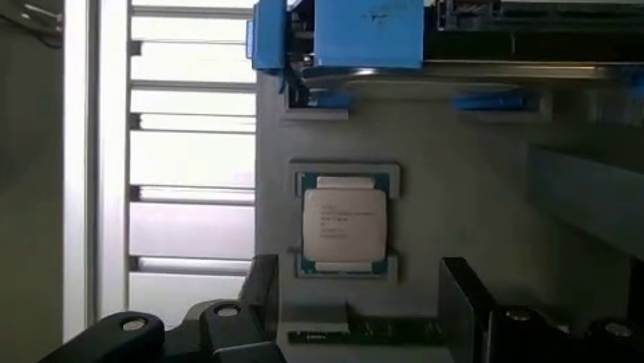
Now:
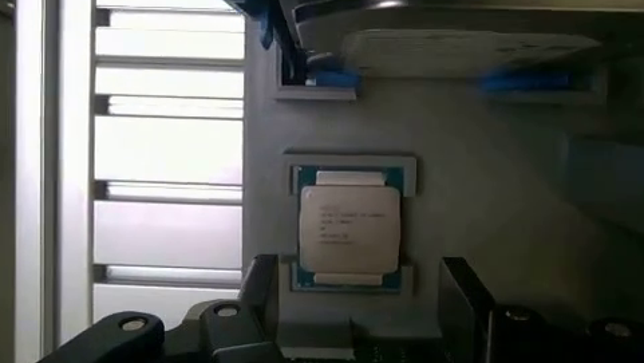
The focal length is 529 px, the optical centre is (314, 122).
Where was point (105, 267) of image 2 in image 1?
[137, 258]
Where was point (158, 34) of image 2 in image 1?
[183, 62]
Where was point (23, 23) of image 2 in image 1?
[70, 54]
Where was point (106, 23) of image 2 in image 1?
[139, 53]
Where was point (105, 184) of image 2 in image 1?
[138, 188]
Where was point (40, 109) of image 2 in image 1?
[84, 125]
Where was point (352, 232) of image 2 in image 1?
[347, 227]
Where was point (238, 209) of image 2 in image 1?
[252, 209]
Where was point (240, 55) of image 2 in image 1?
[253, 80]
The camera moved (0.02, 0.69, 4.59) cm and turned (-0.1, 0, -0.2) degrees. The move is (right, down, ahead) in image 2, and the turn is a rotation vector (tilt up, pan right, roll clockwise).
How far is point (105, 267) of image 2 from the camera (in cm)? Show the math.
Match in image 1: (137, 258)
Lens distortion: small
Without the rotation = (137, 258) rotated by (0.1, 0, 0.2) degrees = (137, 256)
Shift in x = 137 - 105 = 32 px
Pixels from centre = 137 - 314 = -177 px
Depth = (focal length * move right - pixels from centre * move ahead) / shift = (529 * 0.02 - (-177) * 4.59) / 32 = (10.58 - (-812.43)) / 32 = 823.01 / 32 = 25.7 cm
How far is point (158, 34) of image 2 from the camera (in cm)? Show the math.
Match in image 1: (183, 62)
Lens distortion: small
Without the rotation = (183, 62) rotated by (0.1, 0, 0.2) degrees = (183, 61)
Shift in y = 61 - 34 = 27 px
Pixels from centre = 61 - 122 = -61 px
Depth = (focal length * move down - pixels from centre * move ahead) / shift = (529 * 0.69 - (-61) * 4.59) / 27 = (365.01 - (-279.99)) / 27 = 645 / 27 = 23.9 cm
